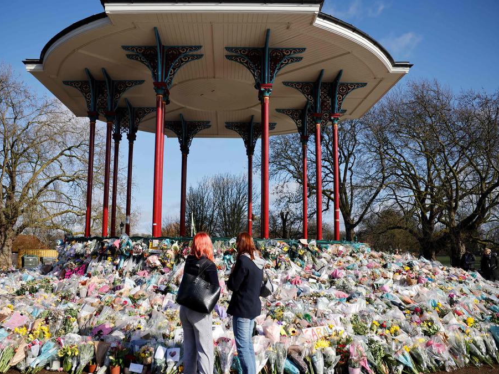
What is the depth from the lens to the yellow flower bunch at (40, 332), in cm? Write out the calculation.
Opposite edges: (28, 335), (51, 335)
True size across the line of sight ≈ 31.9 cm
Size in the image = 51 − 28 = 23 px
Focal length ≈ 400 px
Distance from the camera = focal length × true size / size in the image = 400 × 31.9 / 23 = 554.8 cm
